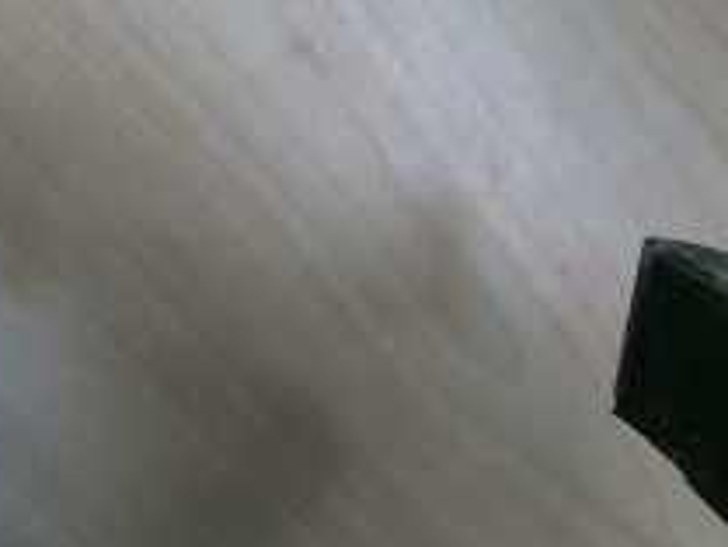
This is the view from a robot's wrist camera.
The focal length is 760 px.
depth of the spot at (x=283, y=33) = 11.0 cm
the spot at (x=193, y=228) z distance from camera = 11.3 cm
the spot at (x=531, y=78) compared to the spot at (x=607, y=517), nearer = the spot at (x=531, y=78)
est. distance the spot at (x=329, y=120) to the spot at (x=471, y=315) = 3.9 cm
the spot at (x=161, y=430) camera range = 11.9 cm
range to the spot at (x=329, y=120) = 11.4 cm
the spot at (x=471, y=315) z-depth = 12.7 cm
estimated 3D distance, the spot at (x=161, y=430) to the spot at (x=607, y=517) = 7.9 cm
